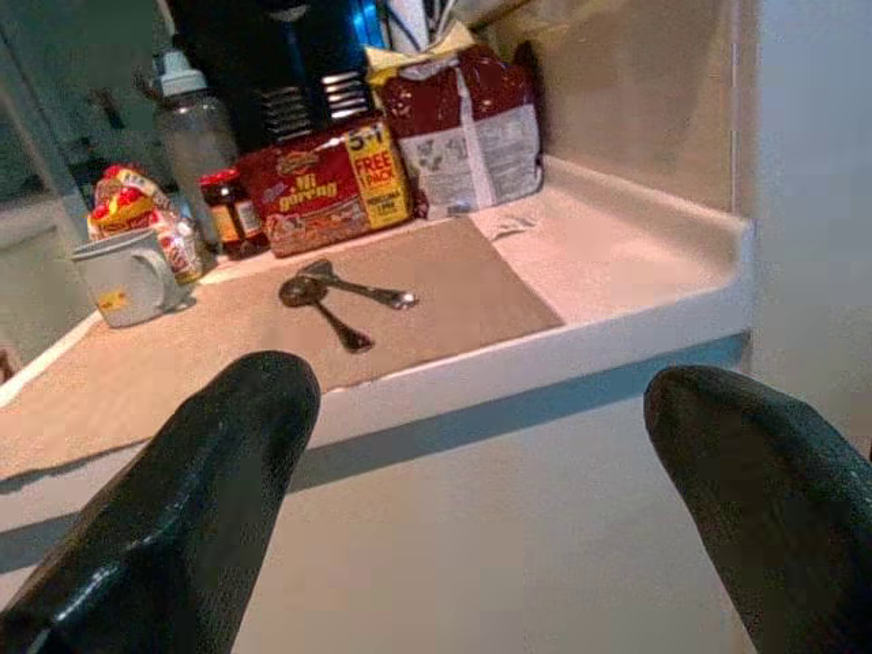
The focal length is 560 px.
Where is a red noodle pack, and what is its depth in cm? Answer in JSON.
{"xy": [319, 183], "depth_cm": 63.7}
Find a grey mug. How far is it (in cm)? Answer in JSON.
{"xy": [123, 278], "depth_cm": 53.9}
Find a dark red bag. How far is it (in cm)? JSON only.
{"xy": [465, 128], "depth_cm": 61.2}
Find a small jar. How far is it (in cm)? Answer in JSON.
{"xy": [224, 213], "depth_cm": 69.3}
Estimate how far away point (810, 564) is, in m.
0.06
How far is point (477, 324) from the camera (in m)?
0.37
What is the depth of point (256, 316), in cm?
49.7
